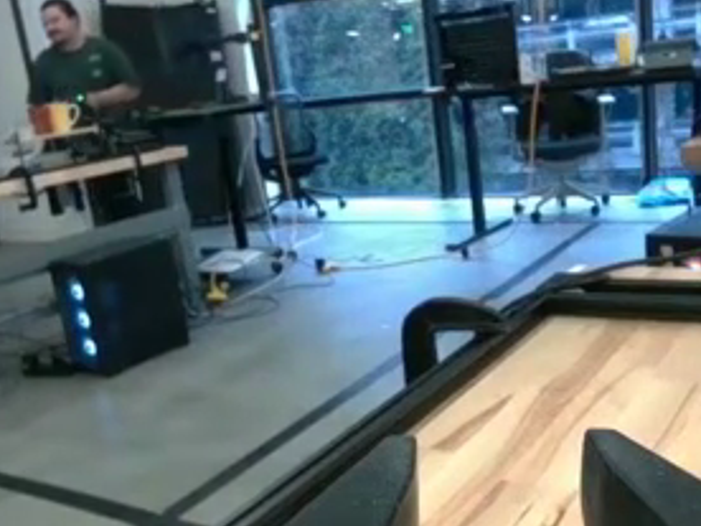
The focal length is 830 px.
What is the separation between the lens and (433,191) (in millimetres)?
5274

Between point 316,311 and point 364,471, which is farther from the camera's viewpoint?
point 316,311

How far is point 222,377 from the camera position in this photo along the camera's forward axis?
3.130 meters

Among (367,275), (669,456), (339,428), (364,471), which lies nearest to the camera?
(364,471)

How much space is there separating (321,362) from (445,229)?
1.988 m

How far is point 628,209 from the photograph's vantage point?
459.4cm

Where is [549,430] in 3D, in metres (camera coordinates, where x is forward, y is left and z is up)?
(0.566, -0.141, -0.118)

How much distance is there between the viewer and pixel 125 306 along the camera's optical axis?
10.904 ft

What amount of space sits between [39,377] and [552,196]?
2.881 m

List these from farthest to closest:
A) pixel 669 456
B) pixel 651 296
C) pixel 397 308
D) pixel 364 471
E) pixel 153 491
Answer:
pixel 397 308 > pixel 153 491 > pixel 651 296 > pixel 669 456 > pixel 364 471

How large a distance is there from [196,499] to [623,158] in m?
3.311

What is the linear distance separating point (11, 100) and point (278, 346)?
206.2 centimetres

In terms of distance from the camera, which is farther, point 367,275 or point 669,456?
point 367,275

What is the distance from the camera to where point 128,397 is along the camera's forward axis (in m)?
3.060

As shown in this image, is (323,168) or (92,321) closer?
(92,321)

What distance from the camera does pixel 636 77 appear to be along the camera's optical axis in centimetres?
350.7

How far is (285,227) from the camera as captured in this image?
5.551m

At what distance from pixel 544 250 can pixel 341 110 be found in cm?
187.7

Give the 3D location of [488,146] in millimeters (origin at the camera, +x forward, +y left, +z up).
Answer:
(4945, -838, 695)

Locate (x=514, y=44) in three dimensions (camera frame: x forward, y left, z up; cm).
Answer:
(369.2, -73.6, 96.8)

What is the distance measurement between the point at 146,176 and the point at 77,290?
0.725m

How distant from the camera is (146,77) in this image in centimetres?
404.2

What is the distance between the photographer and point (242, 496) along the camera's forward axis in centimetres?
219.5
